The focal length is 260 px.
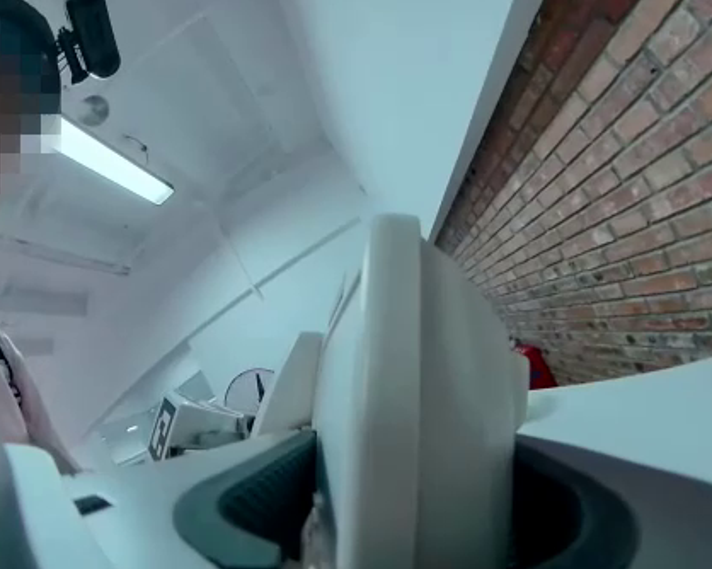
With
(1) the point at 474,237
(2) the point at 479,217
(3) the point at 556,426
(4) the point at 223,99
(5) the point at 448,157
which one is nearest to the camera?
(3) the point at 556,426

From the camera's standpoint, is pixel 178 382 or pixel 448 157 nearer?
pixel 448 157

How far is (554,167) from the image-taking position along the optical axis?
21.96 inches

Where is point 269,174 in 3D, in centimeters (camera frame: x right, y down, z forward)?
(-92.9, -116.8, 265.4)

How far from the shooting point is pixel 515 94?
53.5cm

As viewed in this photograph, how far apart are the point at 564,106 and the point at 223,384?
3.086 m

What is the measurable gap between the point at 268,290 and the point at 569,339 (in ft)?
7.896

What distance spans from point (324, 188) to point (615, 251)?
2474 mm

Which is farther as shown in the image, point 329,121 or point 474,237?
point 329,121

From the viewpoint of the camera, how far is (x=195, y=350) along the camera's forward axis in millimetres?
2553

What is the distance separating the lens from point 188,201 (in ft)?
7.925

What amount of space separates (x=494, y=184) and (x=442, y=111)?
0.354 m

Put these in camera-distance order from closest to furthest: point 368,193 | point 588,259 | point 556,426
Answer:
point 556,426 < point 588,259 < point 368,193

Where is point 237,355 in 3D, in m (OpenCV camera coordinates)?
(-1.197, 0.685, 2.456)

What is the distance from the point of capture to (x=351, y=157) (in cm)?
215.4

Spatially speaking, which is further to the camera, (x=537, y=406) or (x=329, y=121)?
(x=329, y=121)

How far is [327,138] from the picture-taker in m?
2.573

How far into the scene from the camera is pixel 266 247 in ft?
8.399

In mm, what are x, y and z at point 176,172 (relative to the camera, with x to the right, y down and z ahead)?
(-1625, -1007, 2058)

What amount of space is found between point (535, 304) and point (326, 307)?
1.745 metres

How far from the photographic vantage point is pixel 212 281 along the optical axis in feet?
8.593

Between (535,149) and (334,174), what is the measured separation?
223.8cm

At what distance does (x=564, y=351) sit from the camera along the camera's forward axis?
926 millimetres
